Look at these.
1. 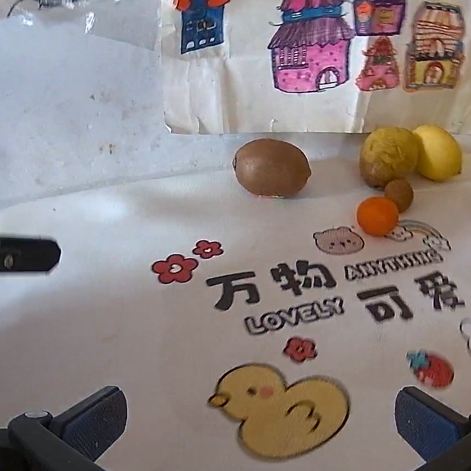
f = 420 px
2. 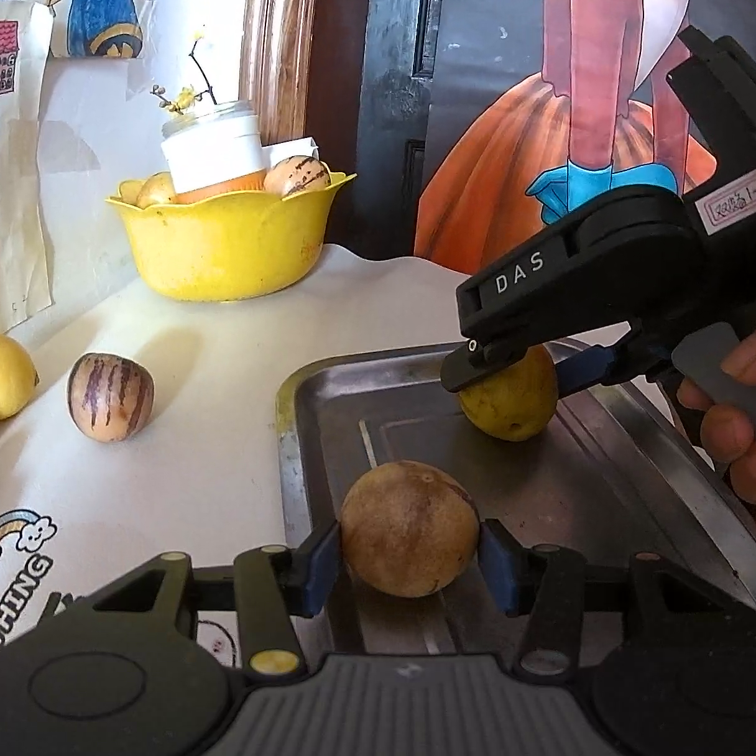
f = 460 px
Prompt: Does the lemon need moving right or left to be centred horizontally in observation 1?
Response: left

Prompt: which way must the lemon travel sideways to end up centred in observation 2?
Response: left

